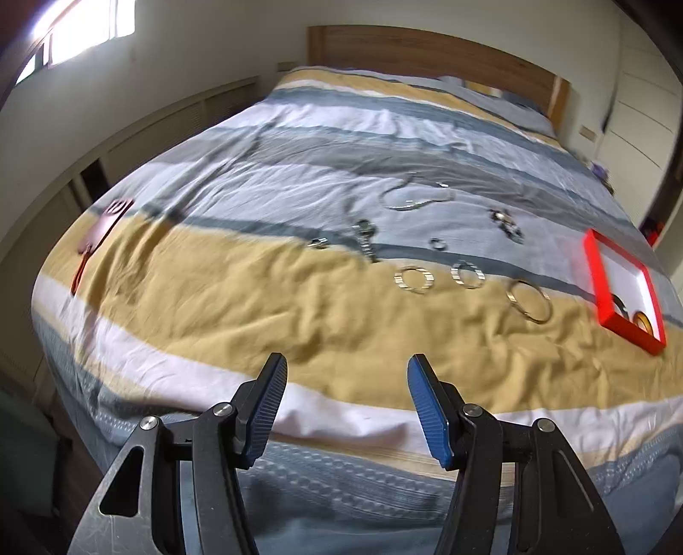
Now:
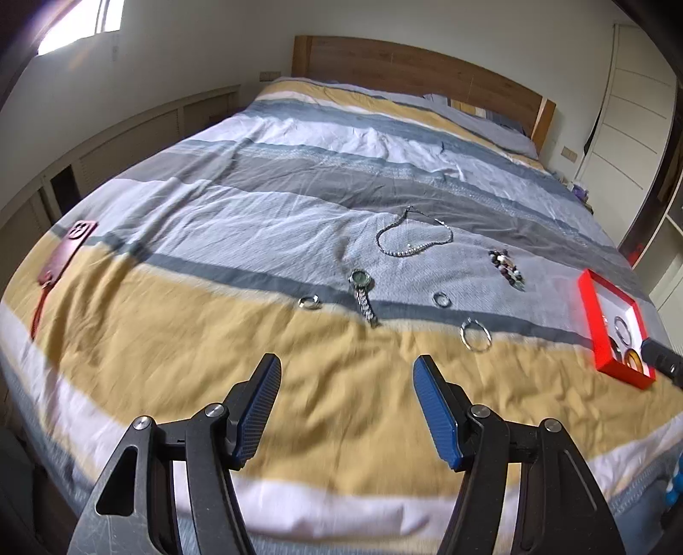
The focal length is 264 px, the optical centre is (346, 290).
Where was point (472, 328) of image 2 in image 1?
[465, 269]
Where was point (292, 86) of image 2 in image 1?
[309, 75]
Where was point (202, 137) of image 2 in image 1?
[226, 124]
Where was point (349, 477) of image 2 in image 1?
[343, 385]
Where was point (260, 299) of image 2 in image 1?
[276, 241]
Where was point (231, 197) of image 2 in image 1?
[255, 170]
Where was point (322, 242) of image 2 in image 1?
[332, 199]
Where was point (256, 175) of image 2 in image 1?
[277, 152]
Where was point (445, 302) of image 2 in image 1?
[440, 246]
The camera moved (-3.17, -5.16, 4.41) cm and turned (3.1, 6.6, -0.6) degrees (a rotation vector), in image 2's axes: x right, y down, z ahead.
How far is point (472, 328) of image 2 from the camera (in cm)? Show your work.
Same point in image 1: (465, 269)
Lens distortion: too large to triangulate
Depth by eye ~ 27.0 cm
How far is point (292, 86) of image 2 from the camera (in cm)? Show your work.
Same point in image 1: (309, 75)
Lens distortion: too large to triangulate
Depth by eye ~ 106.7 cm
